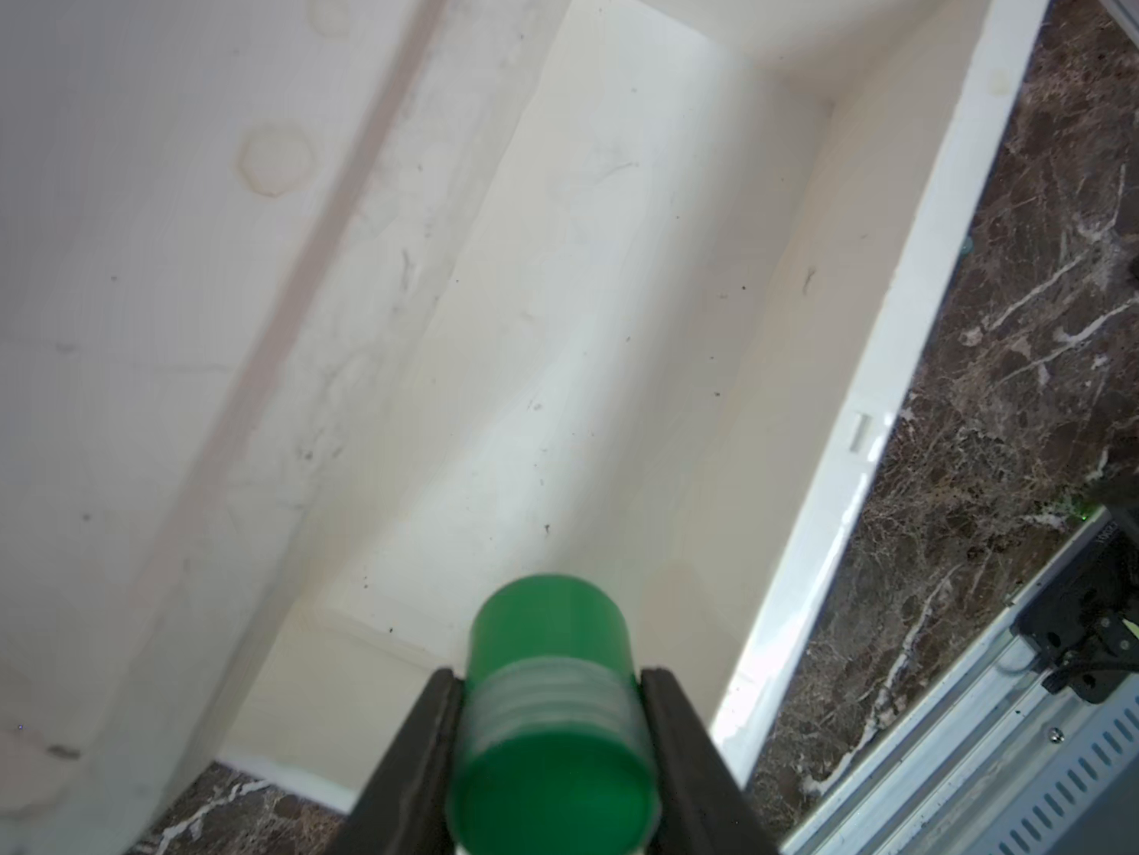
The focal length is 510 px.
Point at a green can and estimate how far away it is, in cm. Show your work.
Location: (551, 799)
Edge pixels: (461, 719), (644, 719)
Span in pixels = 644 - 461 = 183 px
True span: about 2.6 cm
Distance = focal length * true span / span in pixels = 510 * 2.6 / 183 = 7.2 cm
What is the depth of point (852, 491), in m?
0.13
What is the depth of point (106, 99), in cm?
9.8
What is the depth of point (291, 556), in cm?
9.7
